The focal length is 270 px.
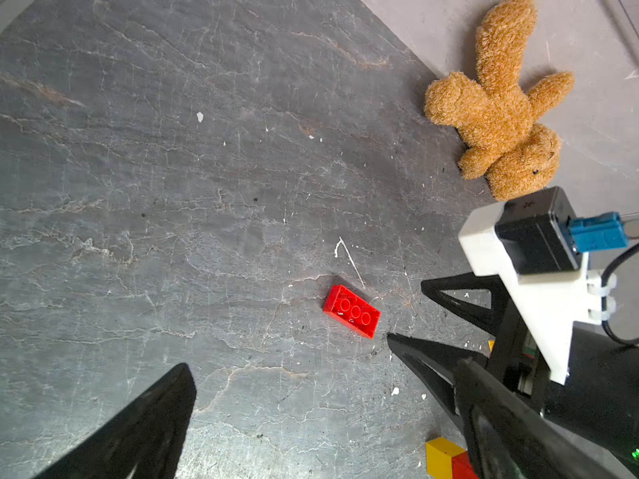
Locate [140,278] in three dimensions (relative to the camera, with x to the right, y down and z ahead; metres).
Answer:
(-0.153, 0.031, 0.235)

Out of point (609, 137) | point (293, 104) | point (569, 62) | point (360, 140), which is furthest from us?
point (609, 137)

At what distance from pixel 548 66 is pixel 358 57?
1.118ft

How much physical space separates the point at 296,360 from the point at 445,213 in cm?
32.5

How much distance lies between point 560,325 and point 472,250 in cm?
5.4

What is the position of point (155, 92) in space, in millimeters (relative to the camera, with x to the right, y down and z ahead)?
(-160, -134, 260)

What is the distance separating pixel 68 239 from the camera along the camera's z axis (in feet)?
0.711

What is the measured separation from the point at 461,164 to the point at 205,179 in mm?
423

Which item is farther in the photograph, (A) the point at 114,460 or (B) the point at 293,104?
(B) the point at 293,104

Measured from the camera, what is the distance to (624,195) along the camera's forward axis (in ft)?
2.080

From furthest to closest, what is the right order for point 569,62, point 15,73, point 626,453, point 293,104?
point 569,62 → point 293,104 → point 15,73 → point 626,453

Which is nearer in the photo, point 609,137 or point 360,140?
point 360,140

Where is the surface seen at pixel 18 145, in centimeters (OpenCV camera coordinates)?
(-23.3, -6.8, 21.0)

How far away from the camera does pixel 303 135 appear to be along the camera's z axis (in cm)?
33.3

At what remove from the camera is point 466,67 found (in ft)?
1.572

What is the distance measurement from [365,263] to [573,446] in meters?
0.291

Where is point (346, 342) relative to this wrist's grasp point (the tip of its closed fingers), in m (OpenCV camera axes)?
(0.030, 0.066, 0.224)

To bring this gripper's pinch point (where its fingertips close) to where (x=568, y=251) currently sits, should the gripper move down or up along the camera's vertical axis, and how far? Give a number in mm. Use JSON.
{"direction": "up", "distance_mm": 42}

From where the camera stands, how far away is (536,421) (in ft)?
0.219

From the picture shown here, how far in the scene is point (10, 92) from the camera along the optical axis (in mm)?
212

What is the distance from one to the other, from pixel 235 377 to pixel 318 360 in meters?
0.088

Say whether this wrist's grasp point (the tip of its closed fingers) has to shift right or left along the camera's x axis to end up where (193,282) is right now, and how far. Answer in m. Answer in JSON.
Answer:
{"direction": "left", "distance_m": 0.119}

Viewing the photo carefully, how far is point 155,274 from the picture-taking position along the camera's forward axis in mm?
241

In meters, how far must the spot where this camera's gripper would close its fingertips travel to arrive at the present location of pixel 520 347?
0.128

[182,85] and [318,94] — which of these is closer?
[182,85]

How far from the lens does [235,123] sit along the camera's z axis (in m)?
0.294

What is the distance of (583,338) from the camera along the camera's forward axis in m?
0.152
